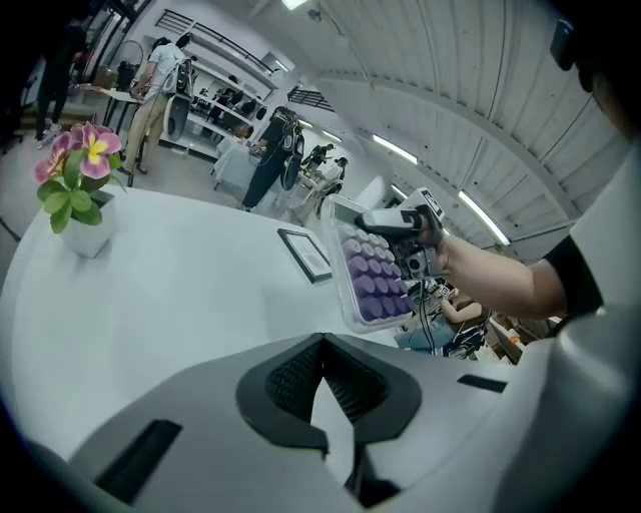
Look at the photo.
If I'm looking through this camera, how far away is the calculator at x=376, y=276? Round it. Use a full sentence. The depth of the calculator at x=376, y=276 is 15 cm.
quick check: point x=250, y=337 or point x=308, y=230 closer to cam? Use a full sentence. Looking at point x=250, y=337 and point x=308, y=230, the camera sits closer to point x=250, y=337.
the depth at point x=454, y=197? Round it. Use a full sentence. From the lens, point x=454, y=197 is about 254 cm away.
Of point x=262, y=295 and point x=316, y=274, which sits deeper in the scene? Use a full sentence. Of point x=262, y=295 and point x=316, y=274, the more remote from the camera is point x=316, y=274.
